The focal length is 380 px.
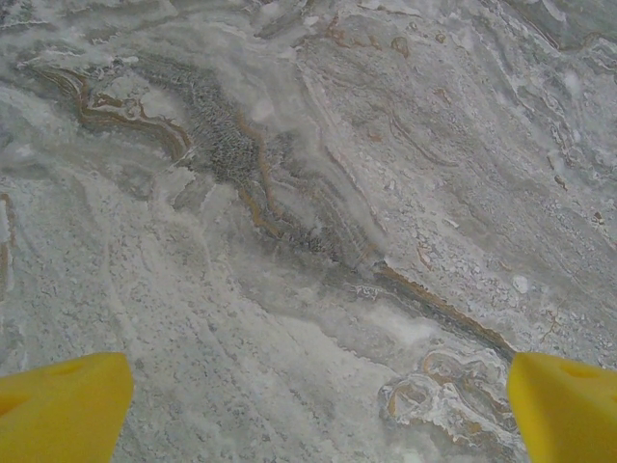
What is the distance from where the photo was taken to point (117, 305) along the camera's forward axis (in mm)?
162

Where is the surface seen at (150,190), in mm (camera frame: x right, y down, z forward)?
(-77, -20, 179)

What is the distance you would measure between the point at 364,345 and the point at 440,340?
0.04 metres

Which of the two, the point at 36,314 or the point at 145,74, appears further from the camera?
the point at 145,74

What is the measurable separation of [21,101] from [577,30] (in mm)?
384

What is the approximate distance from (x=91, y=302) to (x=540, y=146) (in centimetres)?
27.9

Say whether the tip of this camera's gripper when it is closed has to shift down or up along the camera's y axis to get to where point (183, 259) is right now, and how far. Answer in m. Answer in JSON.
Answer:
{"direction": "up", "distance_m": 0.022}

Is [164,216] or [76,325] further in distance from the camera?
[164,216]

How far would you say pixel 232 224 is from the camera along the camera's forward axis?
0.18m

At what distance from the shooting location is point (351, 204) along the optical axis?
0.669 feet

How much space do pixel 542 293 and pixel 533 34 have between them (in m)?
0.20

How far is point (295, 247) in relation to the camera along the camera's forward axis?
0.19m

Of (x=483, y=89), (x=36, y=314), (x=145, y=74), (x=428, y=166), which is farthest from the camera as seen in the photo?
(x=483, y=89)

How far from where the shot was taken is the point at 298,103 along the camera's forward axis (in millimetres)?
214

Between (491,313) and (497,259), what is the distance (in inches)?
1.25

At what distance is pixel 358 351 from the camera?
0.18m

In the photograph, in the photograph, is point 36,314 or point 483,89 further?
point 483,89

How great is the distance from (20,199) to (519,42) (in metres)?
0.33

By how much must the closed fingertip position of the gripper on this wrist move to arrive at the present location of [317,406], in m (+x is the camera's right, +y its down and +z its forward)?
(0.001, 0.044, 0.077)

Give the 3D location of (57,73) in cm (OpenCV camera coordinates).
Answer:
(-12.6, -7.8, 18.4)

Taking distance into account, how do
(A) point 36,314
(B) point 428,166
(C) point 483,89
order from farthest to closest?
(C) point 483,89 > (B) point 428,166 > (A) point 36,314

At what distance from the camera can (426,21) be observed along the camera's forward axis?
25.9cm

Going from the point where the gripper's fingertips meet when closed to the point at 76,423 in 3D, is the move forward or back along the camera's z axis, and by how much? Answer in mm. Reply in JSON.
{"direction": "back", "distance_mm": 18}

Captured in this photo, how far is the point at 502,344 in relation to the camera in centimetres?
20.3

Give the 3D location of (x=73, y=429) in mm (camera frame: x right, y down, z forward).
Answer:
(-47, 39, 74)

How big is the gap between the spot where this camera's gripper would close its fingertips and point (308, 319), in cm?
8.8

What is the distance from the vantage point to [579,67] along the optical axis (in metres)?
0.29
